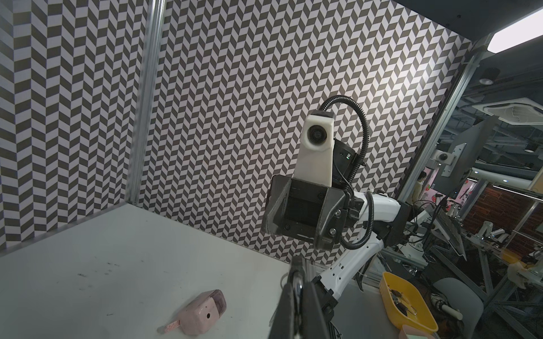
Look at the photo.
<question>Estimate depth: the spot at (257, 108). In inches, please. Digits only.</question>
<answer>27.3</answer>
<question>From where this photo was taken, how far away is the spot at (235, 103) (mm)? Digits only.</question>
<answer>689</answer>
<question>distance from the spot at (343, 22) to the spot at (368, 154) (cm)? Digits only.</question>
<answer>41.7</answer>
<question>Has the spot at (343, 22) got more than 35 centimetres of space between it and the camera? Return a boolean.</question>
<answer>true</answer>
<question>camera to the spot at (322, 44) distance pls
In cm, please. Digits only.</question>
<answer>63.0</answer>
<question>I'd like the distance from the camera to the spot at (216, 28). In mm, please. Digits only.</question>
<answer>622</answer>
